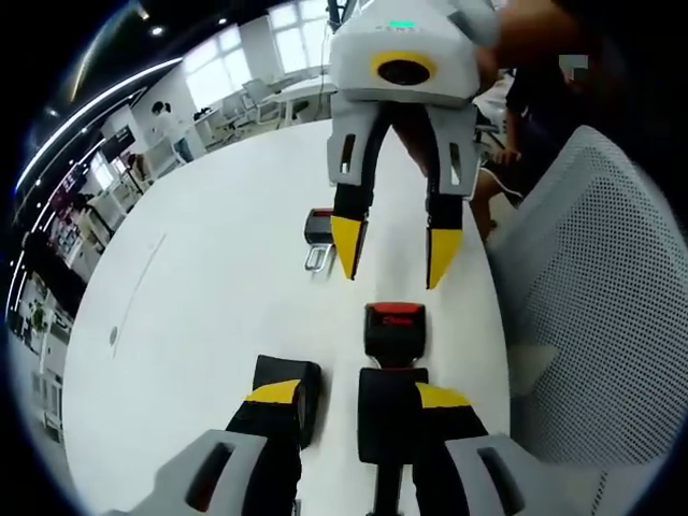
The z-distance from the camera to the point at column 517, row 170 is 25.0 in.
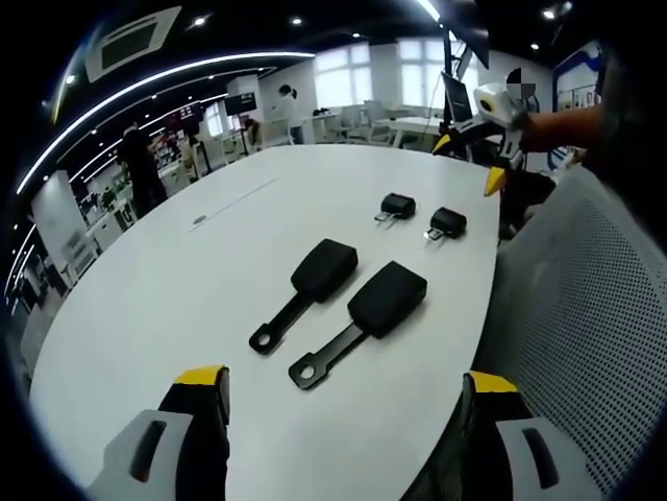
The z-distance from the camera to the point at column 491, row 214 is 14.0 in.
